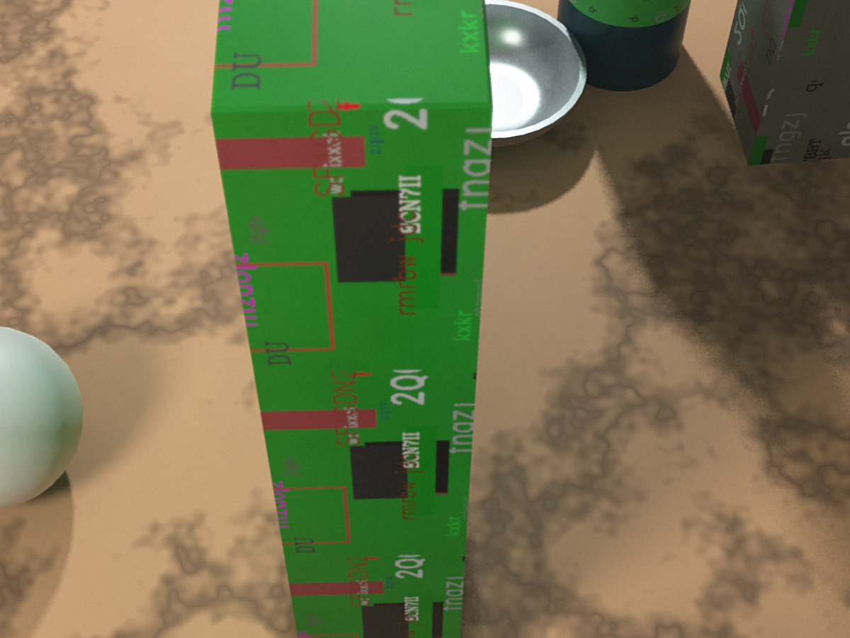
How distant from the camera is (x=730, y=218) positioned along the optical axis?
2.043ft

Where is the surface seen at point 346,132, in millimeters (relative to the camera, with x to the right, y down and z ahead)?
(-15, -35, 269)

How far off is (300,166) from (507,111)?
38.8cm

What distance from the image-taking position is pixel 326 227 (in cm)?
29.2

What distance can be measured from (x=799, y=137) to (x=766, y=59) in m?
0.045

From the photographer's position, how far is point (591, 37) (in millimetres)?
646

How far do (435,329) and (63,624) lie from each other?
10.02 inches

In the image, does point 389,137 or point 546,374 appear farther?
point 546,374

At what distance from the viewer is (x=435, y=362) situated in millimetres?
333

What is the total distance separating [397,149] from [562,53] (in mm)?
399

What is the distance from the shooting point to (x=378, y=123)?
0.267 metres

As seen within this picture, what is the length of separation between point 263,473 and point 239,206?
0.276 m

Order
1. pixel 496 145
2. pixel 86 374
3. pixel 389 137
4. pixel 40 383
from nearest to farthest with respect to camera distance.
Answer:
pixel 389 137 < pixel 40 383 < pixel 86 374 < pixel 496 145

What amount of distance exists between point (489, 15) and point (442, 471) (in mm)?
346

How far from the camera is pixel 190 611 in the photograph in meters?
0.515

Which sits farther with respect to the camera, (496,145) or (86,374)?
(496,145)

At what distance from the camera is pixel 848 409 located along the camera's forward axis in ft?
1.858

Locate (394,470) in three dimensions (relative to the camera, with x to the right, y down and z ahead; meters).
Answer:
(-0.008, 0.039, 0.374)

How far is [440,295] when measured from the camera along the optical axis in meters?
0.312

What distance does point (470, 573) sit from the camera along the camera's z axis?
52.4 centimetres

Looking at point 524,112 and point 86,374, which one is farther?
point 524,112

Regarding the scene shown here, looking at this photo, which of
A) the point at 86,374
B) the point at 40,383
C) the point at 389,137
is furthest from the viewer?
the point at 86,374

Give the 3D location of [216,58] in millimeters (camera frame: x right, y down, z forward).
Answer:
(-40, -49, 271)
